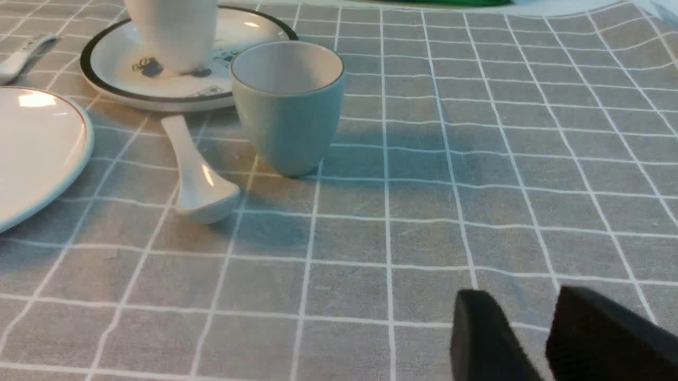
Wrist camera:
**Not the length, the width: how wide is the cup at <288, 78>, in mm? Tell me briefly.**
The true width of the cup at <288, 78> is 67 mm.

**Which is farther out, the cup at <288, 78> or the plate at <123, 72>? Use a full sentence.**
Between the cup at <288, 78> and the plate at <123, 72>, the more distant from the lens is the plate.

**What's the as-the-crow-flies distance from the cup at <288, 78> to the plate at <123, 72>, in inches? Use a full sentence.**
The distance from the cup at <288, 78> to the plate at <123, 72> is 7.2 in.

